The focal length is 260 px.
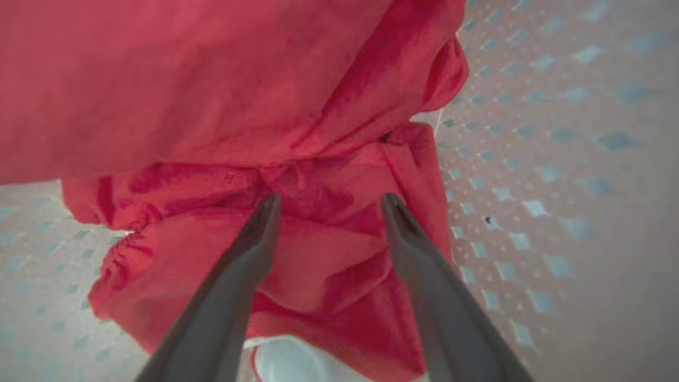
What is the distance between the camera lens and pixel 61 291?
0.423 feet

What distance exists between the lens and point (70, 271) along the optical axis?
0.137 metres
